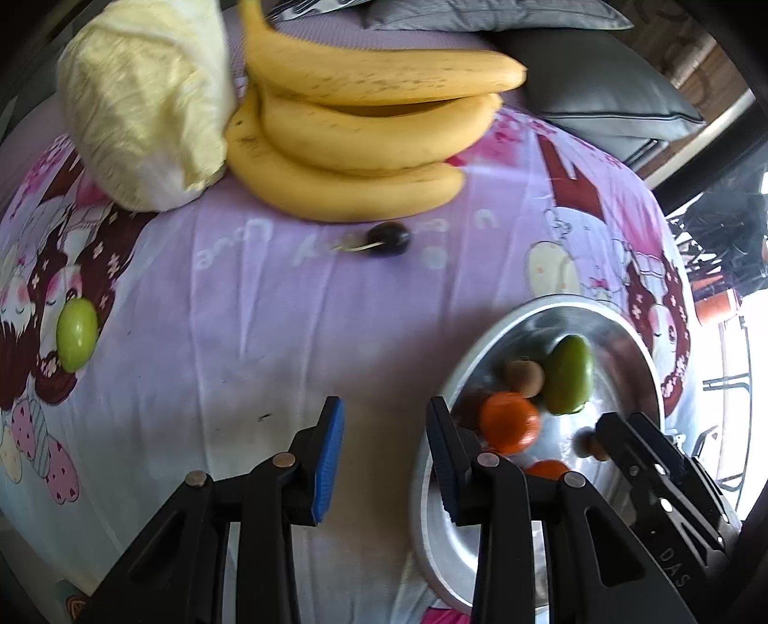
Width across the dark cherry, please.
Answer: about 28 millimetres
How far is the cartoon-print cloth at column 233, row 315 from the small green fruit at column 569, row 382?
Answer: about 206 millimetres
